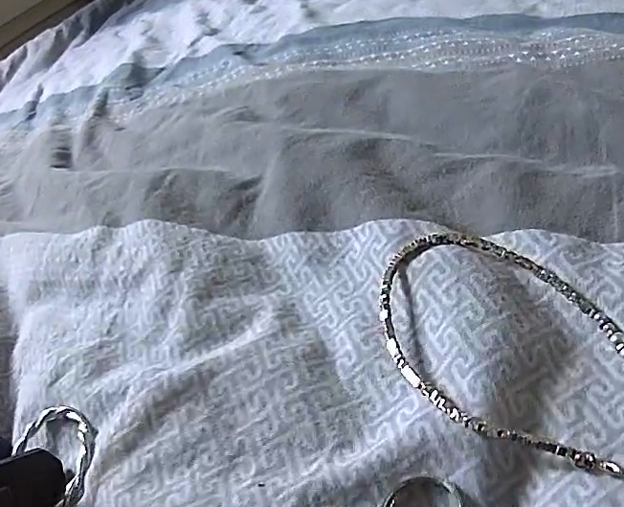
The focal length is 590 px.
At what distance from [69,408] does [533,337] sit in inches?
5.48

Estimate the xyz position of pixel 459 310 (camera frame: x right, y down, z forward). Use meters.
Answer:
(0.038, 0.014, 0.148)

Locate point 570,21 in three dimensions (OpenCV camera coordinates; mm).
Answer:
(148, -149, 318)

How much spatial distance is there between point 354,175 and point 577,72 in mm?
122

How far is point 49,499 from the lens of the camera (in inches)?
5.60

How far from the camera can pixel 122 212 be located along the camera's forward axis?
0.26m

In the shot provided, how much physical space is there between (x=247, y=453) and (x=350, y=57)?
27.2 cm

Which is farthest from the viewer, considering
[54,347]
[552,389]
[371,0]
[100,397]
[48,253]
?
[371,0]

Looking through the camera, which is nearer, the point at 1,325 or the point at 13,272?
the point at 1,325

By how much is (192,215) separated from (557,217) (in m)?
0.14

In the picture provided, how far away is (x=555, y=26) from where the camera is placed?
1.030 ft

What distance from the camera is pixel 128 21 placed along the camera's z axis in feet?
2.98

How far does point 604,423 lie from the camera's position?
0.11 m

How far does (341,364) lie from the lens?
5.86 inches

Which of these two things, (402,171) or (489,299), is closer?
(489,299)

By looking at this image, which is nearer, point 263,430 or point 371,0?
point 263,430

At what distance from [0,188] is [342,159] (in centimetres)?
29.8

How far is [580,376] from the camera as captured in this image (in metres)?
0.12

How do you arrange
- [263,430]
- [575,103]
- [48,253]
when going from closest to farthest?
[263,430] → [575,103] → [48,253]

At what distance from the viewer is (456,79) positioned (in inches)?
10.70

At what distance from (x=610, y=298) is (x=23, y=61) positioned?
1027 mm

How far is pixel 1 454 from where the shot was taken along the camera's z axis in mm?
162

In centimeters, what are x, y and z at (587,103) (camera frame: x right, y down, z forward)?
(10.8, -6.6, 21.9)
